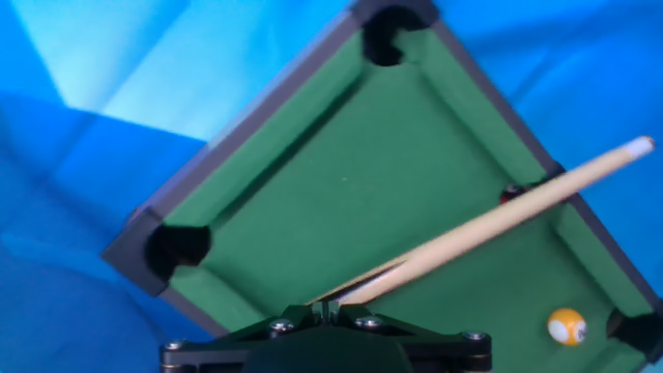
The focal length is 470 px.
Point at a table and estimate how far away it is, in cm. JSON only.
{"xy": [342, 177], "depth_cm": 29.5}
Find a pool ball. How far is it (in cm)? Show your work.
Location: (565, 326)
Opposite edges: (567, 308), (567, 345)
Span in the image = 345 − 308 = 37 px
True span ≈ 2.6 cm
Distance = focal length × true span / span in the image = 470 × 2.6 / 37 = 33.0 cm
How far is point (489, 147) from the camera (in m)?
0.29
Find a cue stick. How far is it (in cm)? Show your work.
Location: (497, 217)
Opposite edges: (477, 216), (489, 239)
Span in the image = √((489 − 477)² + (239 − 216)²) = 26 px
True span ≈ 1.6 cm
Distance = focal length × true span / span in the image = 470 × 1.6 / 26 = 28.9 cm
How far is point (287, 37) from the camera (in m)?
0.32
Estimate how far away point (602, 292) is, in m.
0.36
